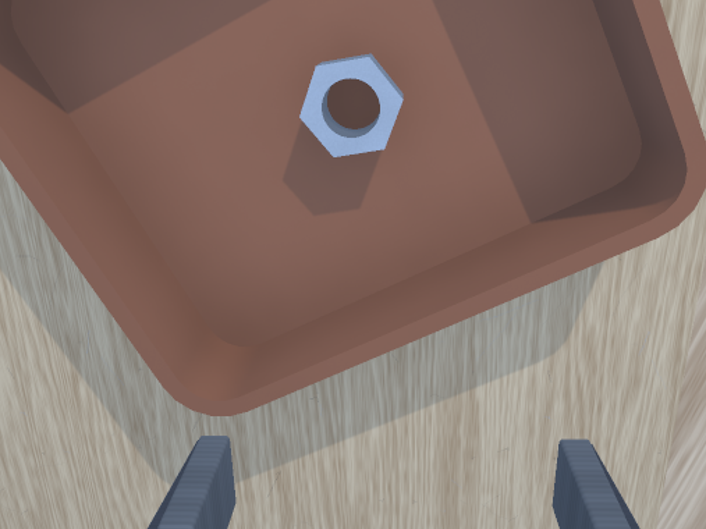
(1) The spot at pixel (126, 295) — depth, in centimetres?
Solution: 23.3 centimetres
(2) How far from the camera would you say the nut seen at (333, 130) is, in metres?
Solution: 0.228 metres
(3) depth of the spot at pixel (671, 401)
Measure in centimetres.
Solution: 28.0 centimetres
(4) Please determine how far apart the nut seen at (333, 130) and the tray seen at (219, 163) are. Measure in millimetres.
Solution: 51 millimetres
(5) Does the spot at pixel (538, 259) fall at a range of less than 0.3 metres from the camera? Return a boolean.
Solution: true
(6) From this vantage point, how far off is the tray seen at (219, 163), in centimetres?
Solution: 25.1 centimetres
